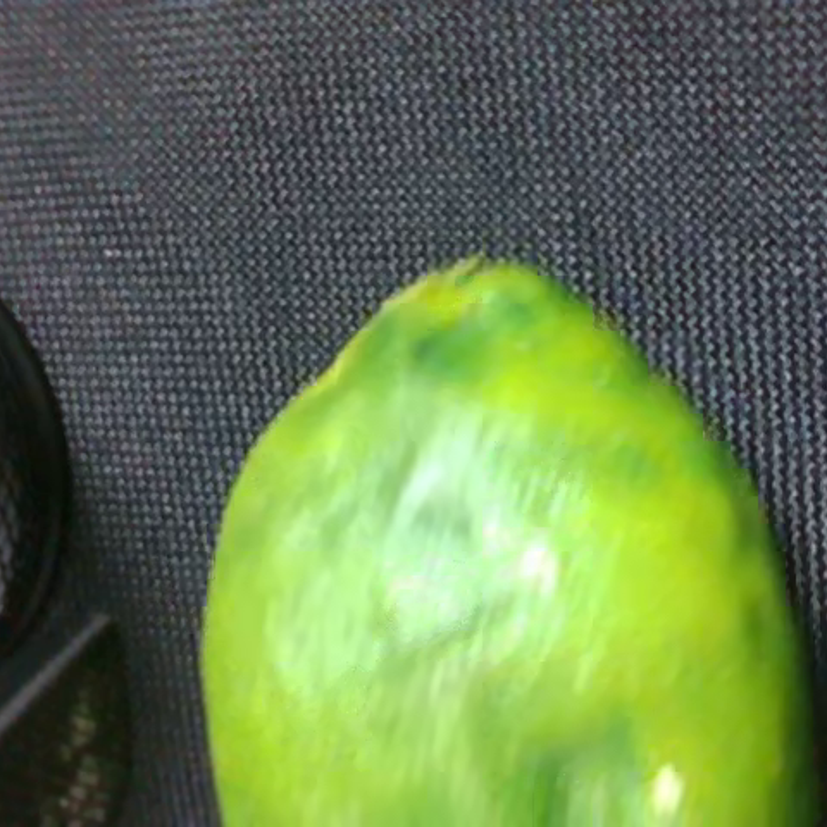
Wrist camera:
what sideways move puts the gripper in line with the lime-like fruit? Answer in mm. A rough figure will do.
left 2 millimeters
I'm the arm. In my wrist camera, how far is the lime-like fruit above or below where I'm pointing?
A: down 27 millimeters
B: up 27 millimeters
B: up 27 millimeters
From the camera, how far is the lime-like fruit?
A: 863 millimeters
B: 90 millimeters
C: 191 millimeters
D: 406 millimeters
B: 90 millimeters
